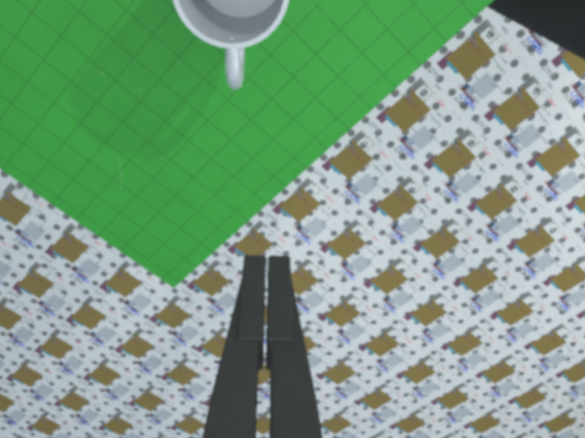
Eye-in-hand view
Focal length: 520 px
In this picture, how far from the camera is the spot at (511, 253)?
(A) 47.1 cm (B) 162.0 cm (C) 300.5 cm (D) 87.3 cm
(B)
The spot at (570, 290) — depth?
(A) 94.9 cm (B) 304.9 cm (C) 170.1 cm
(C)
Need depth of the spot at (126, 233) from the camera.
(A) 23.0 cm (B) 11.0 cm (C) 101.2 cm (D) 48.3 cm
(D)
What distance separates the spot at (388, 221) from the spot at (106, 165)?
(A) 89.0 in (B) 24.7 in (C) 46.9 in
(C)
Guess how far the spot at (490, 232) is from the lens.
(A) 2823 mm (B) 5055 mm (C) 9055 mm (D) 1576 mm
(D)
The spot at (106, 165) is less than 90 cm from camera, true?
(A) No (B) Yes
(B)
